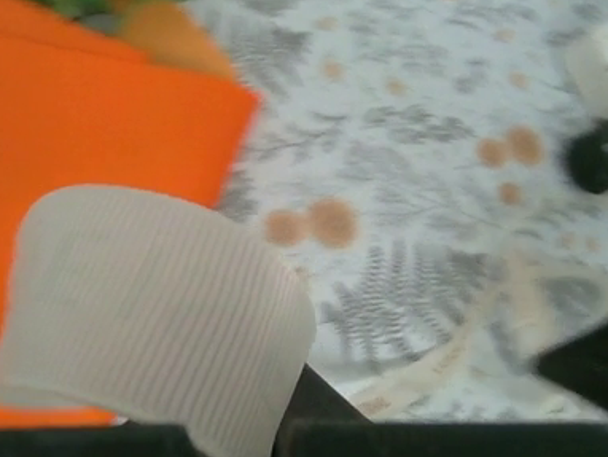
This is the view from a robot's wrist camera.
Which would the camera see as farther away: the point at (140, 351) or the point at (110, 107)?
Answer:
the point at (110, 107)
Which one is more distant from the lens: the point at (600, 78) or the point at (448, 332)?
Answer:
the point at (600, 78)
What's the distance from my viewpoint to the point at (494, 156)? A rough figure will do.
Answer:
56 cm
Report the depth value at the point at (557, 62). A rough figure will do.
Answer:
63 cm
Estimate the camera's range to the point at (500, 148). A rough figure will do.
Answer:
56 cm
